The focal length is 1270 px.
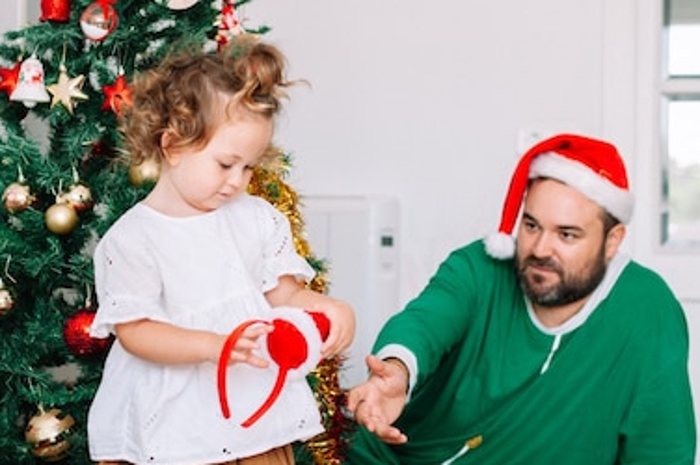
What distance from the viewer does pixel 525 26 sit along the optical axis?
3380mm

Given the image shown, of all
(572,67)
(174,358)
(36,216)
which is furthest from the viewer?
(572,67)

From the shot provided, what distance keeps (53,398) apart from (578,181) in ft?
3.35

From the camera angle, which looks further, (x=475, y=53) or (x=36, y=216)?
(x=475, y=53)

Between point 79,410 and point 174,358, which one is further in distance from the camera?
point 79,410

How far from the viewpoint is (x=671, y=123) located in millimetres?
3461

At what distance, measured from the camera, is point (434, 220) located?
340 centimetres

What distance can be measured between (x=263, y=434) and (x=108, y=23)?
844mm

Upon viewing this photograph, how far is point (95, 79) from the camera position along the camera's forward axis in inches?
86.9

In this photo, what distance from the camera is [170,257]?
65.5 inches

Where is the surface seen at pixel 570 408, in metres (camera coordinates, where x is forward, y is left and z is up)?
(2.36, -0.41, -0.32)

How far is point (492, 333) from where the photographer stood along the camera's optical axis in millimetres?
2456

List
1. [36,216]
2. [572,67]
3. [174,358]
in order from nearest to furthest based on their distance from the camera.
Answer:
[174,358] → [36,216] → [572,67]

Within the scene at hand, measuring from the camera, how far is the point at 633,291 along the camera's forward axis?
7.91 feet

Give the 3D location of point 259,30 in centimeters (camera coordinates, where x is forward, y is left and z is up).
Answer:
(219, 16, 35)

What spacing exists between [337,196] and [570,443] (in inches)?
48.8

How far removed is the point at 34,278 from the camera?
2.16 metres

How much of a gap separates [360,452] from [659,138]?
1.41 metres

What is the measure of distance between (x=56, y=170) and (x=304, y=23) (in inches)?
58.8

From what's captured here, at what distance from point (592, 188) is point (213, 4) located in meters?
0.77

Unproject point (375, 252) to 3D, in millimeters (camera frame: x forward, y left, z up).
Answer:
(3368, -66, -52)

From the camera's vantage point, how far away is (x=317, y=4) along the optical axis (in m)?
3.48
